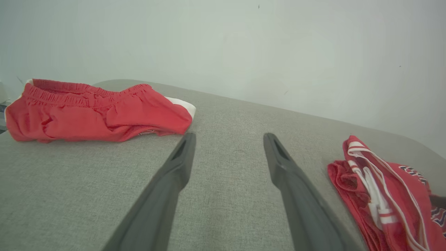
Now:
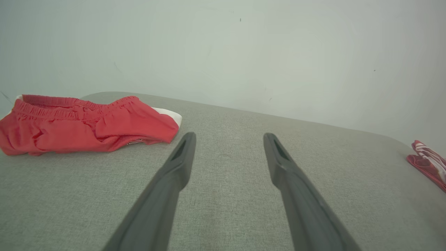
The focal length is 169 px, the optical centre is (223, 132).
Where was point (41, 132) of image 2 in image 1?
[50, 119]
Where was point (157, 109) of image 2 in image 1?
[170, 99]
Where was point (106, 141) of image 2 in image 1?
[117, 130]
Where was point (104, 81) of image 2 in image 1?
[116, 68]
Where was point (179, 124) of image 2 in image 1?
[192, 115]
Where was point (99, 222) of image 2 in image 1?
[108, 217]
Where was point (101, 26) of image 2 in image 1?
[114, 11]
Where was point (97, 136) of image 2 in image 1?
[108, 124]
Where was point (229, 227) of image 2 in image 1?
[245, 230]
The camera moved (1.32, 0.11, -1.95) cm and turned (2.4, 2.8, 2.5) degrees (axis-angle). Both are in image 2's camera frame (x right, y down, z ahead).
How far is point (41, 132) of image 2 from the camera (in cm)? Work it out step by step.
Same point in image 1: (50, 119)
Lens distortion: too large to triangulate
Estimated depth ≈ 23.4 cm
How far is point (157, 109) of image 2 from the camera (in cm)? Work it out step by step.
Same point in image 1: (170, 99)
Lens distortion: small
Without the rotation = (170, 99) rotated by (-2.4, -2.8, -2.5) degrees = (160, 108)
Disparity in x = 160 − 157 = 3 px, too small to triangulate
Estimated depth ≈ 30.5 cm
